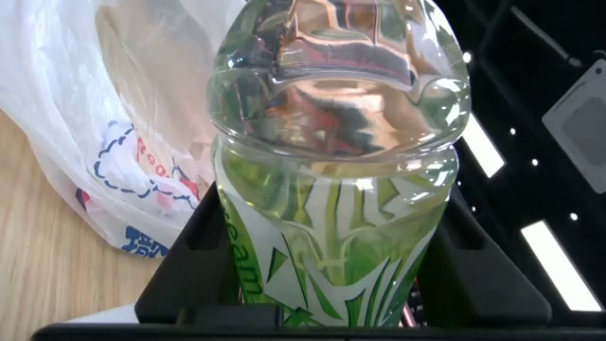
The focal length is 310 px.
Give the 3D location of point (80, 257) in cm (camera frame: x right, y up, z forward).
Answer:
(-12.5, -4.9, 17.1)

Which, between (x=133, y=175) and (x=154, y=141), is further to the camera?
(x=154, y=141)

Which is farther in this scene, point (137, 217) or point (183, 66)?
point (183, 66)

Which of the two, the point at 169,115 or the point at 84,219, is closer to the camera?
the point at 84,219

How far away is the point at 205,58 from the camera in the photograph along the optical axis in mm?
351

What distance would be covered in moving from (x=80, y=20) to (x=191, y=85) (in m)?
0.19

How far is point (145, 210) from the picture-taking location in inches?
6.82

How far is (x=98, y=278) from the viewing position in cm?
17.8

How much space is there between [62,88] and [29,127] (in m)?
0.03

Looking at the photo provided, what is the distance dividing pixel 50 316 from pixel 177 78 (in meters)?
0.28

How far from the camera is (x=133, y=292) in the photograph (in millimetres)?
201

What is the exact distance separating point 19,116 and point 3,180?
3.6 cm

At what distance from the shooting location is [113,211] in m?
0.17

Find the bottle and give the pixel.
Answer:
[338,180]

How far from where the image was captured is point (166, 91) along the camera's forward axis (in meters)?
0.36

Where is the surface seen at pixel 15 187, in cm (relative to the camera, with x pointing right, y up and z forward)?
(-14.2, -0.9, 15.1)

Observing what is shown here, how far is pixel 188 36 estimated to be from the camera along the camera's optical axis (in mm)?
334

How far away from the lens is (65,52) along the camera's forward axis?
0.17m
